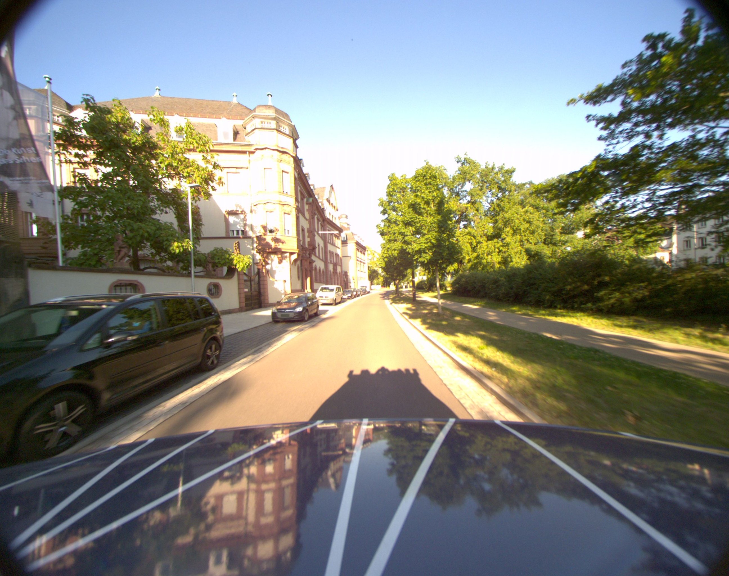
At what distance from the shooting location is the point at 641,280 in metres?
8.33

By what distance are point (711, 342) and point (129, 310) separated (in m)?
10.7

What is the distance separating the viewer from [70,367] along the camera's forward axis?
9.22ft

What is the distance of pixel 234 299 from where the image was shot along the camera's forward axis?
1776cm

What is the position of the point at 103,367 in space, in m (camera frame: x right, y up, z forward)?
(-3.17, -0.92, 3.10)

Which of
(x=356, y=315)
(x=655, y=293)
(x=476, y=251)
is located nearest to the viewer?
(x=655, y=293)

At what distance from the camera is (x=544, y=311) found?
34.3 ft

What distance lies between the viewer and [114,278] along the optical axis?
9.64 m

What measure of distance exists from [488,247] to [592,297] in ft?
56.8

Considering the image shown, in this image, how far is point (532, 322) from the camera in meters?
8.17

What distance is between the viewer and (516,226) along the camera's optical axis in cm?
2532

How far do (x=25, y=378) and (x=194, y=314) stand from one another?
2.66 m

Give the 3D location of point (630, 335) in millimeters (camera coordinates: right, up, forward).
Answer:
(6069, -1027, 5871)

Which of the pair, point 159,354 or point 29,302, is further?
point 29,302

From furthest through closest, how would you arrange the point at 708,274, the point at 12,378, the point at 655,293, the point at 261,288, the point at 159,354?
the point at 261,288, the point at 655,293, the point at 708,274, the point at 159,354, the point at 12,378

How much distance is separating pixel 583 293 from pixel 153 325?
13144 millimetres

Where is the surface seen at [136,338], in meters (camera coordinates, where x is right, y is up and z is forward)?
(-3.62, -0.75, 4.03)

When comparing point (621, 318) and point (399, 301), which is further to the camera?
point (399, 301)

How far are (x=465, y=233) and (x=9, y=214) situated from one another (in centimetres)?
3211

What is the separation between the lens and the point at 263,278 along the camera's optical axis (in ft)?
74.0

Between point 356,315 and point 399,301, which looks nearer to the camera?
point 356,315

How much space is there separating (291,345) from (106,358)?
5.02m

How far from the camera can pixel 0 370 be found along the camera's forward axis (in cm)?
253
